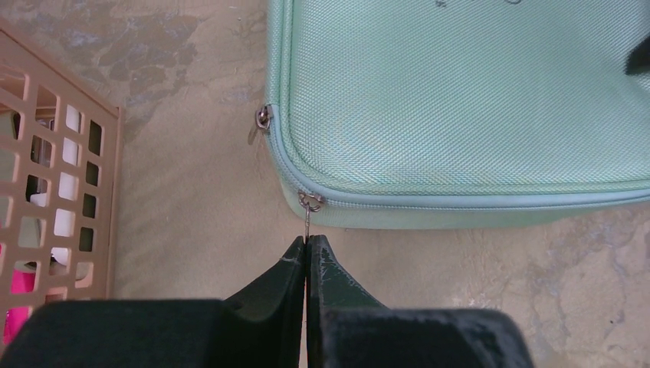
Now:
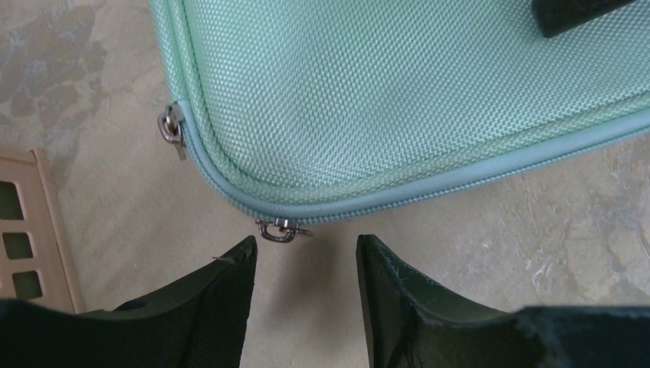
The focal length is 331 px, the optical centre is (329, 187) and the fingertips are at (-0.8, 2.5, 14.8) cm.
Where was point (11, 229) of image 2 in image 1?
[91, 160]
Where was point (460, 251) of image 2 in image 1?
[423, 277]
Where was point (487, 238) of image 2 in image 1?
[445, 274]
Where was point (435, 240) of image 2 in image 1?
[406, 264]
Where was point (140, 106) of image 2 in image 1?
[210, 100]
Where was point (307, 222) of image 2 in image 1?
[334, 203]
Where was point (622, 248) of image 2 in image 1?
[542, 309]
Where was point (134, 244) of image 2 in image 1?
[172, 202]
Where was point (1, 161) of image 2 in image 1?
[99, 108]
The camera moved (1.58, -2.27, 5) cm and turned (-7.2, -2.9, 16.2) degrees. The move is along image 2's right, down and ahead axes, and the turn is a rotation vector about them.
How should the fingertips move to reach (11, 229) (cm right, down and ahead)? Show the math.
In image 1: (91, 160)
Lens distortion: small
With the camera's turn undone = (91, 160) rotated by (7.2, 2.9, -16.2) degrees = (110, 184)
Parallax in x = 110 - 11 = 99 px
Pixels from centre = 110 - 329 = -219 px
Depth = (focal length * move right - pixels from centre * move ahead) / parallax = (331 * 1.58 - (-219) * 5) / 99 = (522.98 - (-1095)) / 99 = 1617.98 / 99 = 16.3 cm
Right of the camera ≈ -15.9 cm
Down from the camera ≈ 2.1 cm
Offset = (right, down, depth) - fingertips = (-15.9, 2.1, 16.3) - (-0.8, 2.5, 14.8) = (-15.1, -0.4, 1.5) cm
Between the fingers? no
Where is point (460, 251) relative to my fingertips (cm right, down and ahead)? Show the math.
In image 1: (423, 277)
Lens distortion: small
With the camera's turn undone = (423, 277) rotated by (7.2, 2.9, -16.2) degrees = (455, 204)
Parallax in y = 204 - 251 = -47 px
Pixels from centre = 204 - 187 = 17 px
Depth = (focal length * move down - pixels from centre * move ahead) / parallax = (331 * (-2.27) - 17 * 5) / (-47) = (-751.37 - 85) / (-47) = -836.37 / (-47) = 17.8 cm
Right of the camera = (x - centre x) * depth / focal length = (460 - 329) * 17.8 / 331 = 7.0 cm
Down from the camera = (y - centre y) * depth / focal length = (251 - 187) * 17.8 / 331 = 3.4 cm
Offset = (right, down, depth) - fingertips = (7.0, 3.4, 17.8) - (-0.8, 2.5, 14.8) = (7.8, 0.9, 3.0) cm
Between the fingers? no
